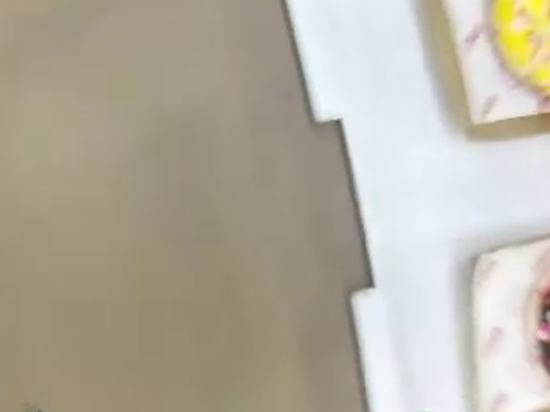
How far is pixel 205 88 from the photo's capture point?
1.231 ft

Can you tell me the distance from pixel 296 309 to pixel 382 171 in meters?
0.097

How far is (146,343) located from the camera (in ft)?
1.240

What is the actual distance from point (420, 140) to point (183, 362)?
0.195m

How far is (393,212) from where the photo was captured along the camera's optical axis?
15.00 inches

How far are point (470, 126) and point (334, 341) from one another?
0.155 metres

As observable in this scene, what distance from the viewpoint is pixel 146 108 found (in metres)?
0.373

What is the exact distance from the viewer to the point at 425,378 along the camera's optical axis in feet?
1.269

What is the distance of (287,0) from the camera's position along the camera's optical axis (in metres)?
0.351

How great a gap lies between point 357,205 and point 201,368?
0.136 m

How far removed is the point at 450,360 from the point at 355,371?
0.061m

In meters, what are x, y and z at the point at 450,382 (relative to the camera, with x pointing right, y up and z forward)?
(0.112, -0.109, 0.388)

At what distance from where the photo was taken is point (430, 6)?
1.234ft

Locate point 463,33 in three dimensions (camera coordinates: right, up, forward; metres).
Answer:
(0.118, 0.107, 0.382)

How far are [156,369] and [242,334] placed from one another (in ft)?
0.187

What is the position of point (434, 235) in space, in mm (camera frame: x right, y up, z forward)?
(97, -17, 384)

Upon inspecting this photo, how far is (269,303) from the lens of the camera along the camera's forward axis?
15.07 inches

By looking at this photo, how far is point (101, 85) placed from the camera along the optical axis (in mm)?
370
